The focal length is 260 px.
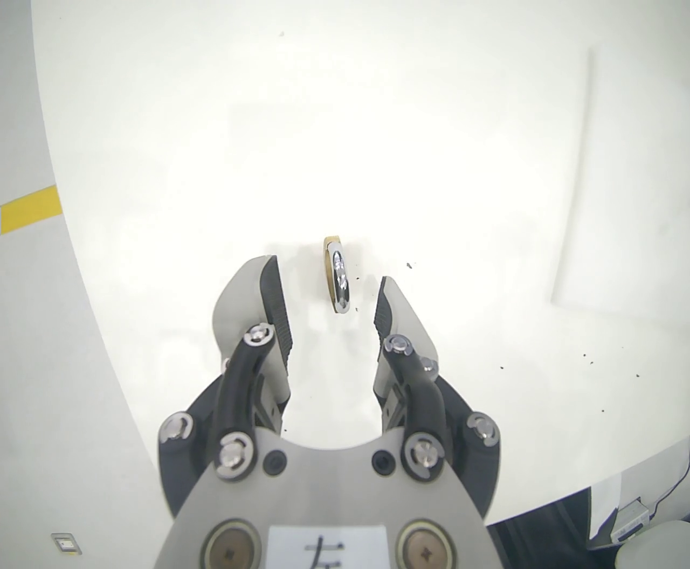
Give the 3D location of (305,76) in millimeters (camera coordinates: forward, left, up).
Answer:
(161, 19, 134)

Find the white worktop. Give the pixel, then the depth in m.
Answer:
(431, 134), 0.171 m

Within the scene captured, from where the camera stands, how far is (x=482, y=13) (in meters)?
0.16

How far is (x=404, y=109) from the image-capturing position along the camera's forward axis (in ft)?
0.55

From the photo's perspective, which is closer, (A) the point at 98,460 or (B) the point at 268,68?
(B) the point at 268,68

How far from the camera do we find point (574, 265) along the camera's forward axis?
190 mm

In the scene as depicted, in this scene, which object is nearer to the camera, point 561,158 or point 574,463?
point 561,158

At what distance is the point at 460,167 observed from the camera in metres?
0.17

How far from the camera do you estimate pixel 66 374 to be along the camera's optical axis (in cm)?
20.0

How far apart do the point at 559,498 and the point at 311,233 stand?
343mm

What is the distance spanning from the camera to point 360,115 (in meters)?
0.17

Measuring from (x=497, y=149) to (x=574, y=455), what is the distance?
279 millimetres

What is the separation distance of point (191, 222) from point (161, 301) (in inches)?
2.34

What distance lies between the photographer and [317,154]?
0.17m

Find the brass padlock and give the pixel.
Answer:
[328,259]

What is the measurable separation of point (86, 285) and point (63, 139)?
100 mm

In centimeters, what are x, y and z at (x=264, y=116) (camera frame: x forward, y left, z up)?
(16.4, 4.6, 10.9)

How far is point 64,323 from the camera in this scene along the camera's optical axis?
0.19m

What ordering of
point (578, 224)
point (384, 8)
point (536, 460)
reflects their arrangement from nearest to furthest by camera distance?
point (384, 8) < point (578, 224) < point (536, 460)
